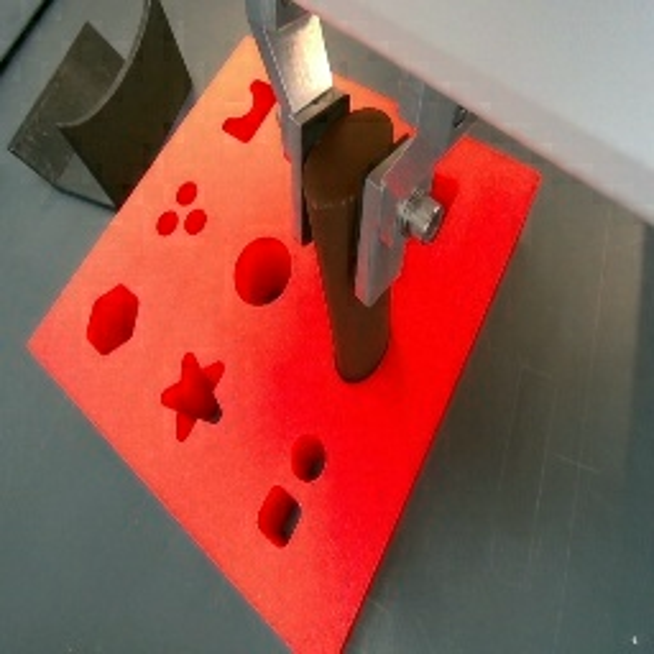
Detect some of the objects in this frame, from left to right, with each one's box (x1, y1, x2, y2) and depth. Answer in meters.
- dark gray curved block: [10, 0, 192, 207]; 0.296 m
- red board with holes: [31, 41, 539, 654]; 0.229 m

